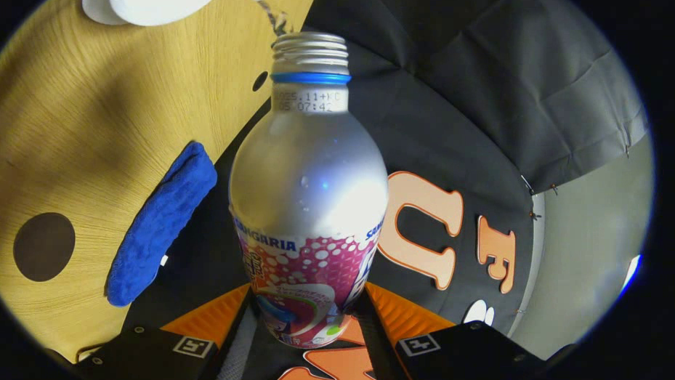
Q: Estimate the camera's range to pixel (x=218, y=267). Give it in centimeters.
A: Depth: 40.3 centimeters.
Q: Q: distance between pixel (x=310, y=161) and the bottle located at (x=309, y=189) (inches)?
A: Around 0.4 inches, point to point.
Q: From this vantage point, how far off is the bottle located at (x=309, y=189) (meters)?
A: The camera is 0.070 meters from the bottle located at (x=309, y=189).
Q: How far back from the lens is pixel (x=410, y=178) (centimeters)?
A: Roughly 64.4 centimeters from the viewpoint.
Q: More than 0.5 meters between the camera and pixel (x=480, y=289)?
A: yes
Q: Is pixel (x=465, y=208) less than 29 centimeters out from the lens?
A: no
